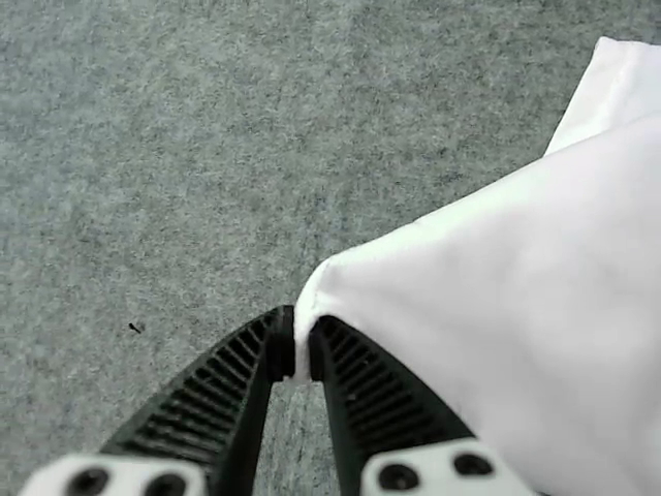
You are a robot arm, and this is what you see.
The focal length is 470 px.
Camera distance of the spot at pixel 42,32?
31.4 cm.
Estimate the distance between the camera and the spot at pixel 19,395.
24.4 cm.
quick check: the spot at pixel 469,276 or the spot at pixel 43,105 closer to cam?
The spot at pixel 469,276.
